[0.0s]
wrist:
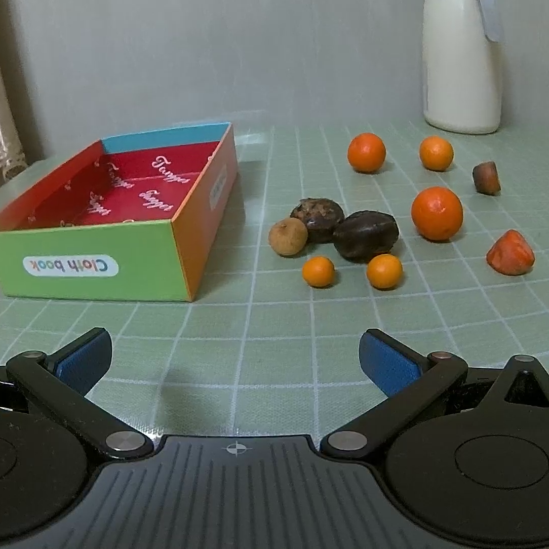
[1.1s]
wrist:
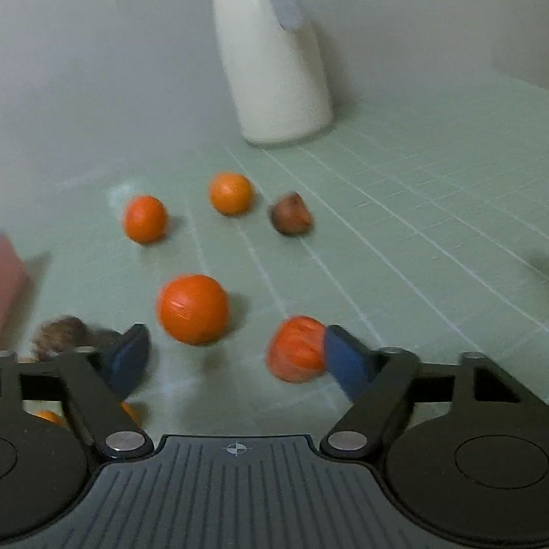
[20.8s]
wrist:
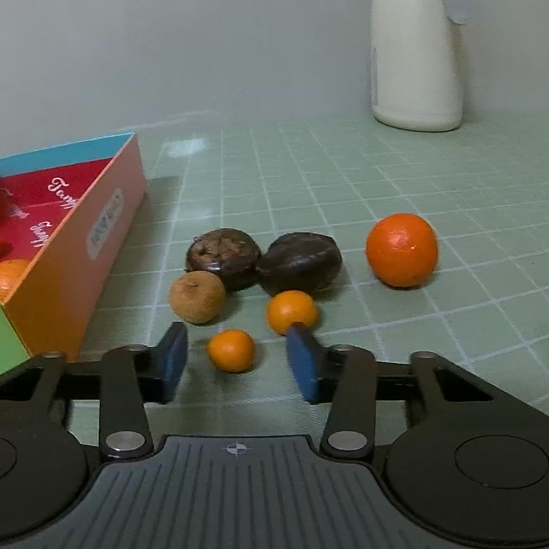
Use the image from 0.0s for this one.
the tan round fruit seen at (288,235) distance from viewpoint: 25.0 centimeters.
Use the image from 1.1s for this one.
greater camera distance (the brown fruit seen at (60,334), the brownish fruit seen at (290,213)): The brownish fruit.
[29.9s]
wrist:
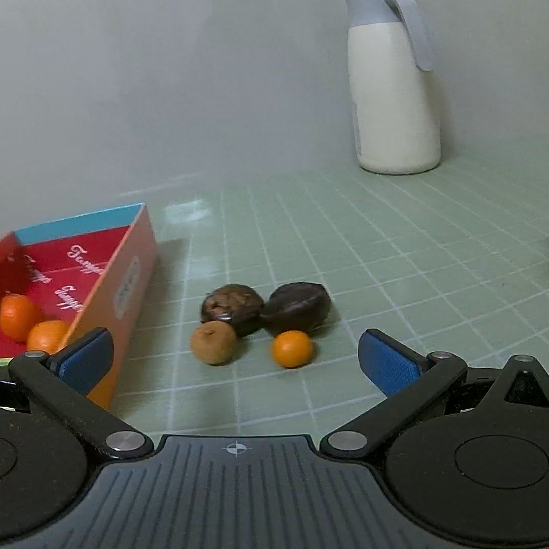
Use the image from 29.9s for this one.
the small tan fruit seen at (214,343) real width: 2.8 centimeters.
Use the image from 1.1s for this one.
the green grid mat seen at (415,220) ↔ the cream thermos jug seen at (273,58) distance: 25.4 centimeters.
